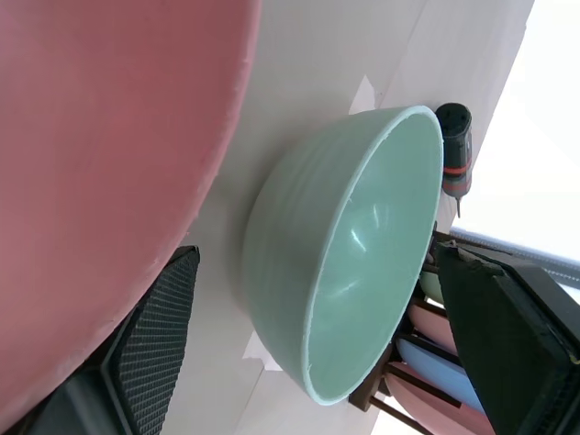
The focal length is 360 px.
Taking depth into account, what's the distance between the surface at 399,238 and the surface at 451,377?
Approx. 0.185 metres

So which is further, the surface at 399,238 or the surface at 303,291?
The surface at 399,238

What's the z-distance of the surface at 393,73 from the camera?
Approx. 0.247 metres

Of the surface at 448,306 and the surface at 451,377, which lies nearer to the camera?
The surface at 448,306

Judging by depth only, is the surface at 407,362 nearer to the viewer than the surface at 154,360?
No

Based on this photo, what's the distance between the surface at 448,306 and the surface at 303,291?
Approx. 0.041 metres

